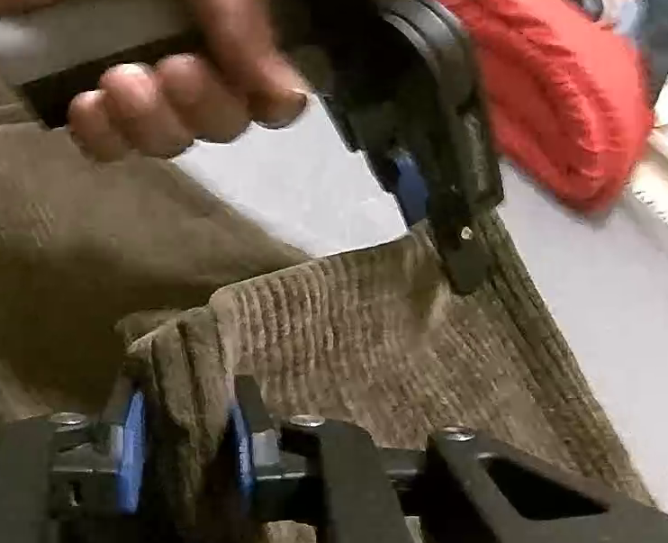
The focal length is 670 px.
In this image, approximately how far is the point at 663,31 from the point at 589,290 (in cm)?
53.2

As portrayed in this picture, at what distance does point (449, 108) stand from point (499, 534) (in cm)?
15.2

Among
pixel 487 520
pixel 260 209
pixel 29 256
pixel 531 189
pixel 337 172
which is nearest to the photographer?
pixel 487 520

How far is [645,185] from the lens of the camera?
1.374 meters

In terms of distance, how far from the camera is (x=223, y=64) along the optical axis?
8.24 inches

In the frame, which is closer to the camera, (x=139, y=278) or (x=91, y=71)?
(x=91, y=71)

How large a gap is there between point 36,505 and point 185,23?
6.82 inches

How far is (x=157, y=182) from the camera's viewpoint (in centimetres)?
41.3

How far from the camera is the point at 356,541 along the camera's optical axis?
0.070 m

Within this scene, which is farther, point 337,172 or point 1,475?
point 337,172

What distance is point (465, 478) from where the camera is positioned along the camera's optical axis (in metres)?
0.085

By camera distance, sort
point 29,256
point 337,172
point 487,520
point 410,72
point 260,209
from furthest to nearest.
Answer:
point 337,172, point 260,209, point 29,256, point 410,72, point 487,520

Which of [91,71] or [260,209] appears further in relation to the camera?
[260,209]

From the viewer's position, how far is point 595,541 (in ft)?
0.223

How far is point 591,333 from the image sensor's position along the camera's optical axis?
25.78 inches

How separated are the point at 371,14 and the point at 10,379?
0.643 feet

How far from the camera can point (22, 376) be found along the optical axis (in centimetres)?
25.6

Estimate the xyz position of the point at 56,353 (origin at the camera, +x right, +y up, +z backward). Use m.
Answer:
(-0.119, -0.037, -0.275)

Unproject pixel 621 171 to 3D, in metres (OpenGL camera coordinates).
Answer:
(0.432, 0.138, -0.933)

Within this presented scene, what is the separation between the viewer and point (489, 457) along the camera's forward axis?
93 millimetres

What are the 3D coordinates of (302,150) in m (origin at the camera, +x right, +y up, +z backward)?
(-0.028, 0.113, -0.630)

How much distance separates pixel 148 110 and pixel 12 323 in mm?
128

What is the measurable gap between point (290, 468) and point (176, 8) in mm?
163
